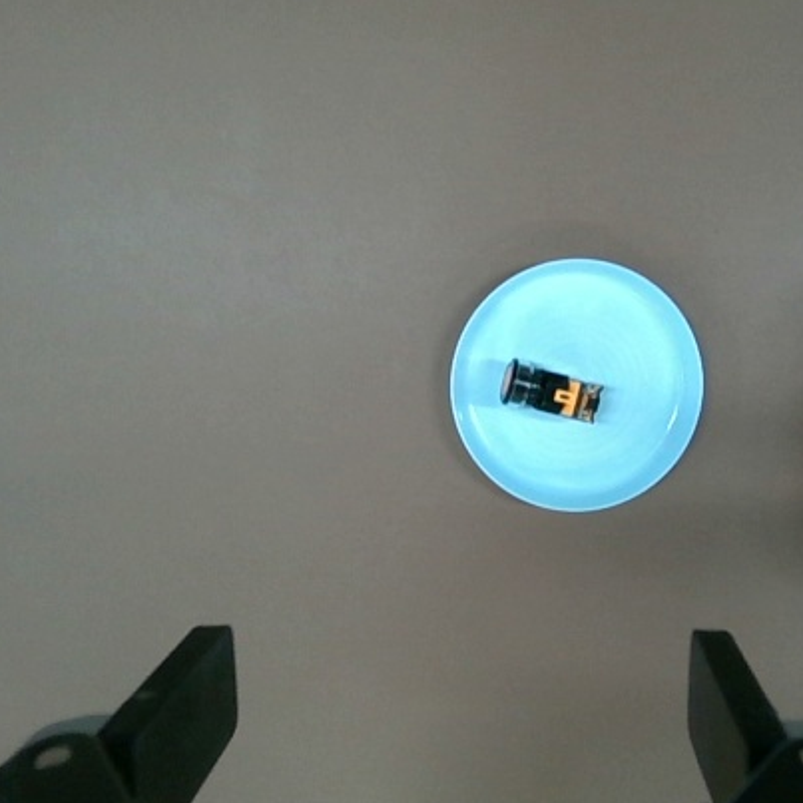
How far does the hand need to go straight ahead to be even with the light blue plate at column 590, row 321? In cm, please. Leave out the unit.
42.1
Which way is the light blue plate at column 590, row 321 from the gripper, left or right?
right
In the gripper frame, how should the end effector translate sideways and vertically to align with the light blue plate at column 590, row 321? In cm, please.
right 6.9, up 7.0
